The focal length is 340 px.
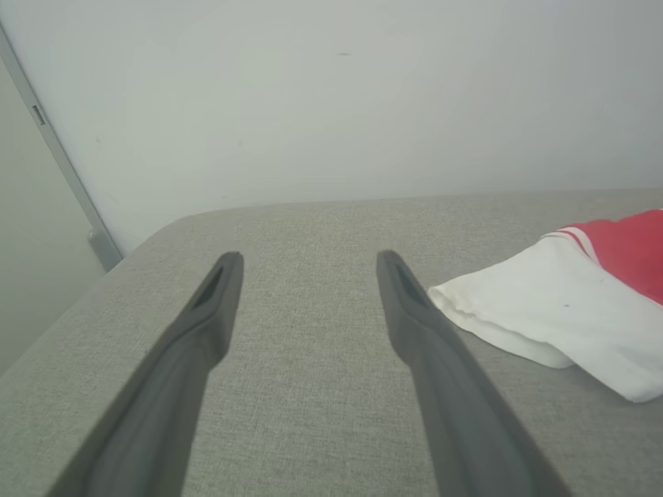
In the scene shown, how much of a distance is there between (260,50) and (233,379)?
1.645 ft

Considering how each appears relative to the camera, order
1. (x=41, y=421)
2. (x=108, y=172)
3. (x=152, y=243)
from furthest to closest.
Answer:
(x=108, y=172), (x=152, y=243), (x=41, y=421)

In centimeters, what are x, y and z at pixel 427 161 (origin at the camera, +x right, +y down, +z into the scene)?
(16.4, -14.8, 57.7)

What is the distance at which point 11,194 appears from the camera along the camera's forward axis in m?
0.578

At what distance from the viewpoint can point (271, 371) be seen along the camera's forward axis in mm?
225

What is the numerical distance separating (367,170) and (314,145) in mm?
104

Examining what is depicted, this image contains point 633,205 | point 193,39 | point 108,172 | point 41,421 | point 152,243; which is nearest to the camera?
point 41,421

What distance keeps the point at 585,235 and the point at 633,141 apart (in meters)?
0.407

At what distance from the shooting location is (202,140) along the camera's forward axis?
0.621m

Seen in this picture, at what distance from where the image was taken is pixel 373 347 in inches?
9.01

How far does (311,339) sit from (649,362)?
0.633 ft

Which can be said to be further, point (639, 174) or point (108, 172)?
point (108, 172)

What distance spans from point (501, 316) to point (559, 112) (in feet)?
1.450

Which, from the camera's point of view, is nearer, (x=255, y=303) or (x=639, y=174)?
(x=255, y=303)

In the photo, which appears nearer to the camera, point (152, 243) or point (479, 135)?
point (152, 243)

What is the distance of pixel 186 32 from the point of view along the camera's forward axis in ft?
1.697

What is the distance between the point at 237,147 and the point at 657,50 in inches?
25.76

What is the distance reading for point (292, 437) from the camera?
188 millimetres

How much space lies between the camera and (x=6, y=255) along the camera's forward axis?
57.3cm

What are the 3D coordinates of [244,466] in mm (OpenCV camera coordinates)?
(-47, 118, 180)

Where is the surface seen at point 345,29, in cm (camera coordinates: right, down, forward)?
(2.1, -32.5, 48.5)

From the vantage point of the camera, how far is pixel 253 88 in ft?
1.812

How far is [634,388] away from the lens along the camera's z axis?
0.562ft
